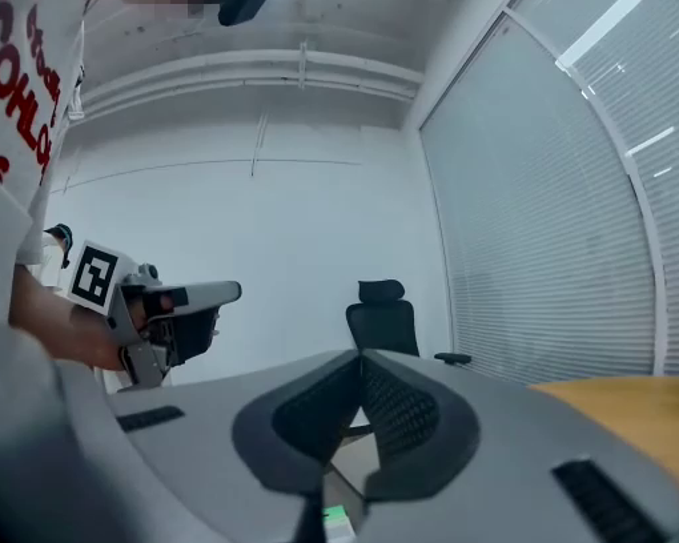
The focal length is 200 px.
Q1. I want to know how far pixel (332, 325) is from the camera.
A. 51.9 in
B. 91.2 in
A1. A. 51.9 in

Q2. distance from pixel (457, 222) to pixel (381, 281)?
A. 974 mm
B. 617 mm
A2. B. 617 mm

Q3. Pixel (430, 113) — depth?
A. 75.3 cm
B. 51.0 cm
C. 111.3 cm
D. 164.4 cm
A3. C. 111.3 cm

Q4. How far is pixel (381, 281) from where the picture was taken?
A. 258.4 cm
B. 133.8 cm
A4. B. 133.8 cm

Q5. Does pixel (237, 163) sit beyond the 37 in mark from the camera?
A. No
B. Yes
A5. B. Yes

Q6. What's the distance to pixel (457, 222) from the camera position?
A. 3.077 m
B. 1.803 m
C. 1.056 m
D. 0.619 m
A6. C. 1.056 m

